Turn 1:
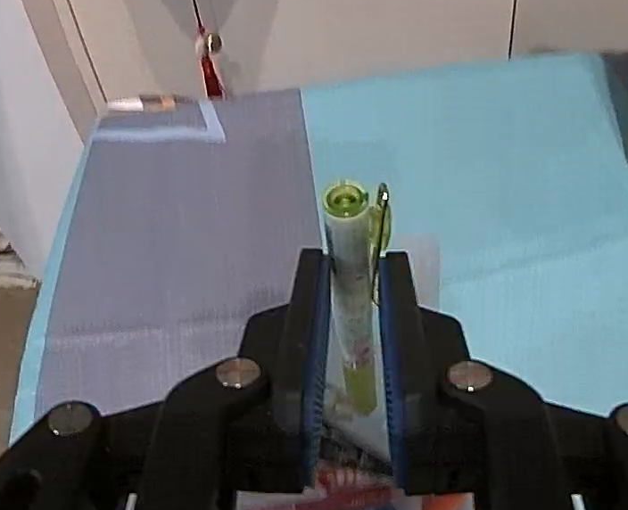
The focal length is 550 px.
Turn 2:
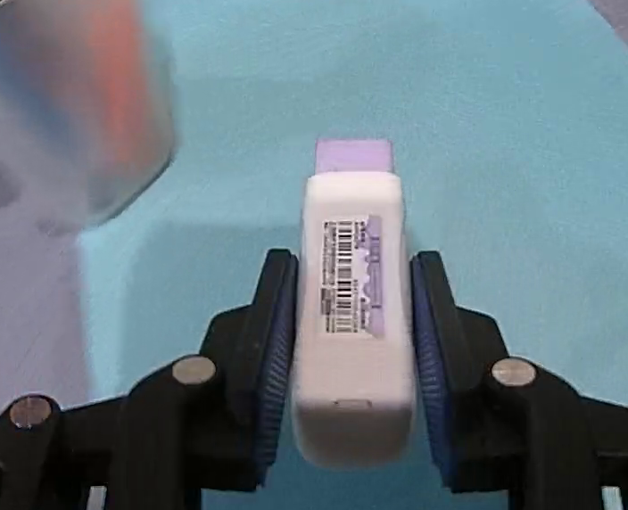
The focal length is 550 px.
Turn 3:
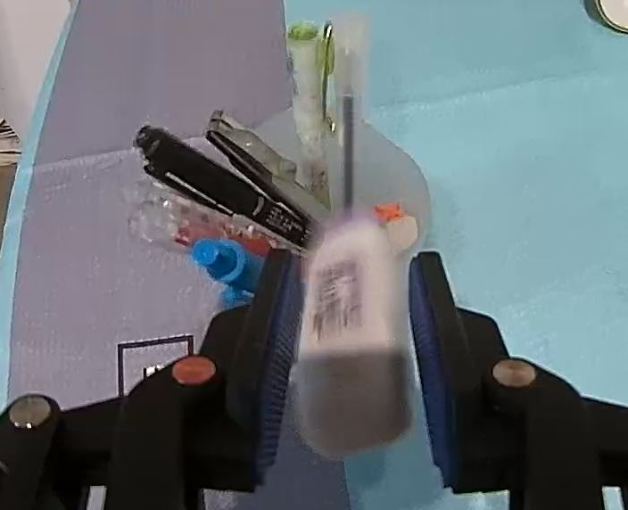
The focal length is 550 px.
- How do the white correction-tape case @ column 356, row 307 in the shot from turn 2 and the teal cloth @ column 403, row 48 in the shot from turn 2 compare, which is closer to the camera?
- From the camera's viewpoint, the closer of the white correction-tape case @ column 356, row 307 in the shot from turn 2 and the teal cloth @ column 403, row 48 in the shot from turn 2 is the white correction-tape case.
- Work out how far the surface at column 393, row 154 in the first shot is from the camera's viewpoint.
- Looking through the camera, the surface at column 393, row 154 in the first shot is about 34.8 centimeters away.
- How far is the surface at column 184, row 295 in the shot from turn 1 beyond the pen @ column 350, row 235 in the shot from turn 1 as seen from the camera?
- Measured from the camera, the surface at column 184, row 295 in the shot from turn 1 sits behind the pen @ column 350, row 235 in the shot from turn 1 by 17.5 centimeters.
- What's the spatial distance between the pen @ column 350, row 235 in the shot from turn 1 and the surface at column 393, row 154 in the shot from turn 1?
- distance from the pen @ column 350, row 235 in the shot from turn 1 to the surface at column 393, row 154 in the shot from turn 1 is roughly 23.4 centimeters
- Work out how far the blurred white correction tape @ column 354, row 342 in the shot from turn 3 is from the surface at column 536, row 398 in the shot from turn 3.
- As the crow flies, the blurred white correction tape @ column 354, row 342 in the shot from turn 3 to the surface at column 536, row 398 in the shot from turn 3 is 5.4 centimeters.
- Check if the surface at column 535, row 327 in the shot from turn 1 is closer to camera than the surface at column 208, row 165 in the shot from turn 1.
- yep
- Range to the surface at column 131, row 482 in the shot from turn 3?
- Looking through the camera, the surface at column 131, row 482 in the shot from turn 3 is about 6.4 centimeters away.
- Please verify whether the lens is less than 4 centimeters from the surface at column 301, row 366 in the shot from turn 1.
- nope
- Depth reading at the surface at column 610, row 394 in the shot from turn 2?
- From the lens, the surface at column 610, row 394 in the shot from turn 2 is about 14.5 centimeters away.
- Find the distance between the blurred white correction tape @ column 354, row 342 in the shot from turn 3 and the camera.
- Seen from the camera, the blurred white correction tape @ column 354, row 342 in the shot from turn 3 lies at a depth of 12.5 centimeters.
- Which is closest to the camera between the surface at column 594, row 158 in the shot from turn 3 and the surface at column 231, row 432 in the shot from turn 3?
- Of the surface at column 594, row 158 in the shot from turn 3 and the surface at column 231, row 432 in the shot from turn 3, the camera is closer to the surface at column 231, row 432 in the shot from turn 3.
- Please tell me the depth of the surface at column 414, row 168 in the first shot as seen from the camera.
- The range from the camera to the surface at column 414, row 168 in the first shot is 33.8 centimeters.
